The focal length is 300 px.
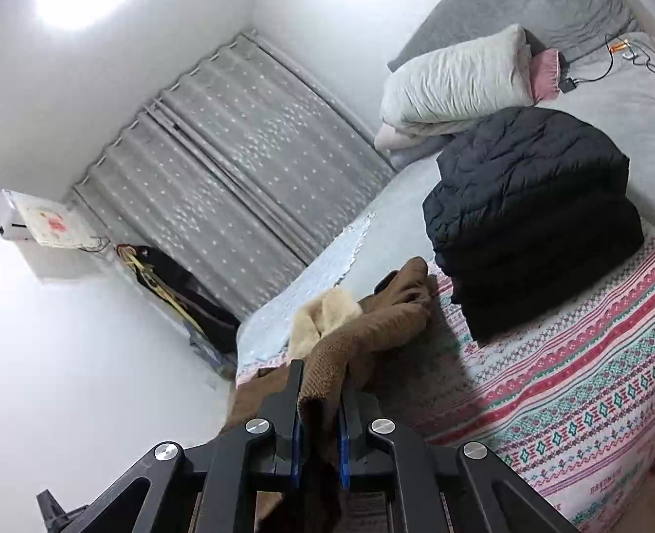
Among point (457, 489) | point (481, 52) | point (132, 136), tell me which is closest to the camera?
point (457, 489)

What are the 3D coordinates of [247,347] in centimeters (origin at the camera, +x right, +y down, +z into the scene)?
(-35.2, 35.3, 126.2)

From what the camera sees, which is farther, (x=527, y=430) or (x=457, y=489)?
(x=527, y=430)

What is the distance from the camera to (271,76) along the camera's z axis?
8.536 ft

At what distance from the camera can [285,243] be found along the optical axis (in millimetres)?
2712

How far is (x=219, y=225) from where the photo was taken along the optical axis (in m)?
2.536

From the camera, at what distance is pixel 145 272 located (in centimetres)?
227.5

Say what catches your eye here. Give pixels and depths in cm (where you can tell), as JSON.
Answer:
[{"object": "folded black quilted jacket", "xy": [535, 219], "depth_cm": 24.9}, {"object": "brown coat", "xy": [369, 332]}, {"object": "striped bedspread", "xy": [587, 386]}, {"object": "fur collar", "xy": [325, 317], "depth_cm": 81.8}]

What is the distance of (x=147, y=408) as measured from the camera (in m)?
1.299

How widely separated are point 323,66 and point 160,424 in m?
3.194

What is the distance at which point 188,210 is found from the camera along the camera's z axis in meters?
2.446

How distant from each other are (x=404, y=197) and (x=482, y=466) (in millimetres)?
1384

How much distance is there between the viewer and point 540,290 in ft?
0.918

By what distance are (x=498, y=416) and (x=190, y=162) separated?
2.828 metres

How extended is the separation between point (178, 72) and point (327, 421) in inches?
127.56

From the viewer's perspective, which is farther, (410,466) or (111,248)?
(111,248)

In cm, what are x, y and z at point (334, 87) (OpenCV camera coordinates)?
(7.8, -182.5, 268.3)

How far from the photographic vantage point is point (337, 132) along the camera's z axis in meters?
2.817
